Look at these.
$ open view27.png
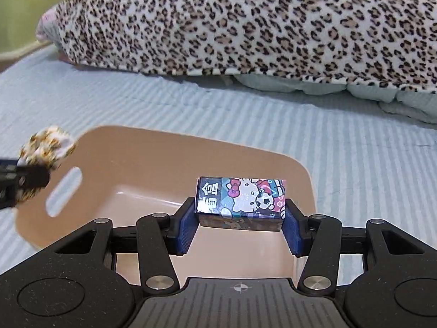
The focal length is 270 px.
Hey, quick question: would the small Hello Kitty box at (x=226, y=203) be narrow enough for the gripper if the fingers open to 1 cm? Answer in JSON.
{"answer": false}
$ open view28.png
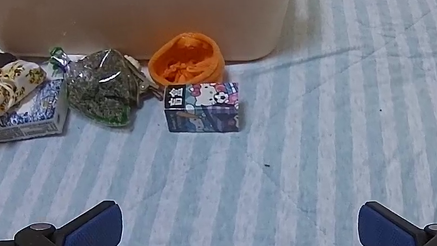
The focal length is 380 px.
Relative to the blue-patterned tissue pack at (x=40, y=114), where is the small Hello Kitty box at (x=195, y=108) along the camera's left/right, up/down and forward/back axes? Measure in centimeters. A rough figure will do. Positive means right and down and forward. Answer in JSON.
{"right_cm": 11, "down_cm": 0, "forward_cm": 0}
